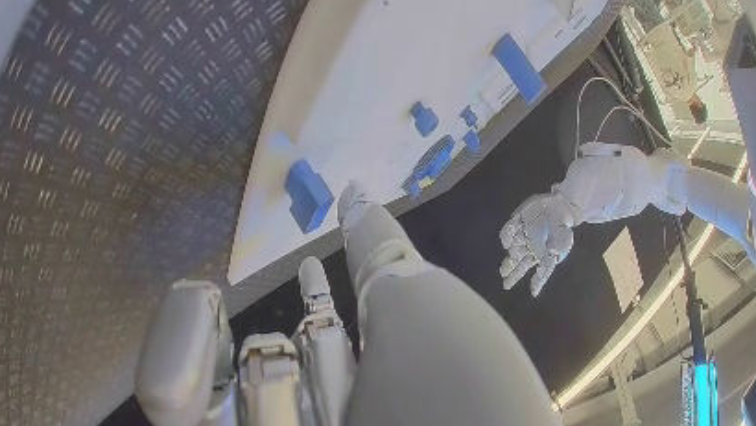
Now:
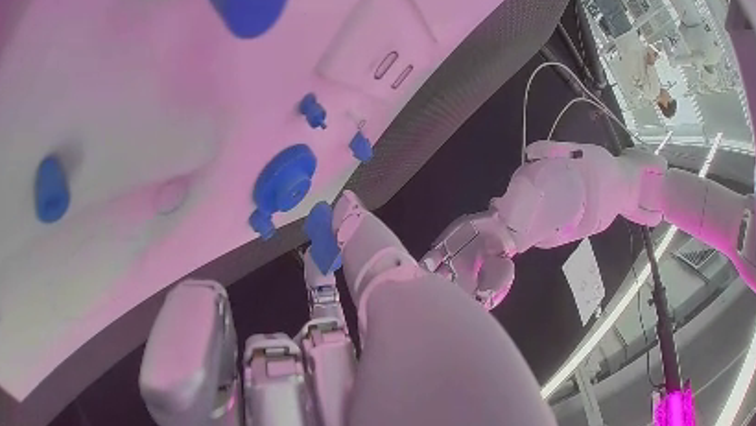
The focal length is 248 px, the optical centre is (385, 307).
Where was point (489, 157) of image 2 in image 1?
[542, 152]
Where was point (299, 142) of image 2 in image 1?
[449, 134]
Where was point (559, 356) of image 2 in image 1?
[597, 347]
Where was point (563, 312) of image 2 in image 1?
[603, 298]
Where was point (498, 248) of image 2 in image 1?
[561, 220]
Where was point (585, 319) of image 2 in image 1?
[624, 307]
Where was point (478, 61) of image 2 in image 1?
[545, 78]
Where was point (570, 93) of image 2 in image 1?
[613, 101]
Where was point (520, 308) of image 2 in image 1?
[566, 289]
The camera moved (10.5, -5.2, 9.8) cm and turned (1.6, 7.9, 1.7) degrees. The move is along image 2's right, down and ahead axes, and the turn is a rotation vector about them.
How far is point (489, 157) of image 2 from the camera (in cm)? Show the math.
Match in image 1: (542, 152)
Lens distortion: too large to triangulate
Depth ≈ 63.9 cm
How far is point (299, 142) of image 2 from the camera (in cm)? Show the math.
Match in image 1: (449, 134)
Lens distortion: too large to triangulate
Depth ≈ 18.0 cm
